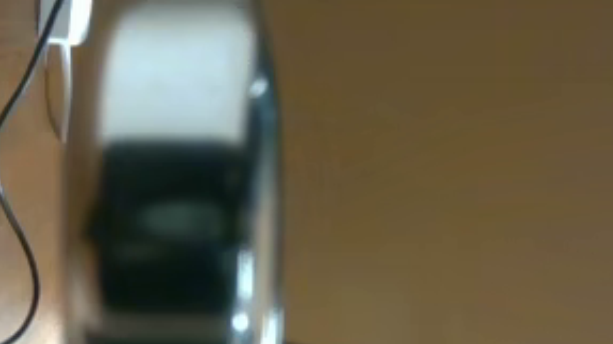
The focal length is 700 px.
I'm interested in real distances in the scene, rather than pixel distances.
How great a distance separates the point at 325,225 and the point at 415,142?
0.150 m

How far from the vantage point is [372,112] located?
2.748ft

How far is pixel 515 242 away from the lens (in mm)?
884

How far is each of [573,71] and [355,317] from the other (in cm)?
39.2

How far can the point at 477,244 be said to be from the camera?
2.905 feet

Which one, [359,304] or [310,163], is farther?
[359,304]

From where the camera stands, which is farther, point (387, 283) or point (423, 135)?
point (387, 283)

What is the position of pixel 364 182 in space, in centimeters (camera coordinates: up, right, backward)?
(-1.4, 6.7, -86.4)

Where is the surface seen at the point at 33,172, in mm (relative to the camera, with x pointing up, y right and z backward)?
(0, -213, -518)

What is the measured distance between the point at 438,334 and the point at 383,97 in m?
0.325

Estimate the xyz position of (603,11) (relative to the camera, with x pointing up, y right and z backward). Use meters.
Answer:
(0.170, 0.313, -0.802)

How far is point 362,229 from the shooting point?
883 millimetres

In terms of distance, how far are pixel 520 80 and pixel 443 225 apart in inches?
7.51

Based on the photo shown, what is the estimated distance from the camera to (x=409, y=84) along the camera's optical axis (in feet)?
2.712

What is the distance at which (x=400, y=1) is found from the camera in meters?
0.800

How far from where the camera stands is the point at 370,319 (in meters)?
0.923

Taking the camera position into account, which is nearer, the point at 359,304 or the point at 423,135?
the point at 423,135

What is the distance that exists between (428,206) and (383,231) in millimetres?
62

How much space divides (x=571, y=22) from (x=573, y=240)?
25.8cm

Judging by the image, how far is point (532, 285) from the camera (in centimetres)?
90.3

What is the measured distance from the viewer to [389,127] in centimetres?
84.2
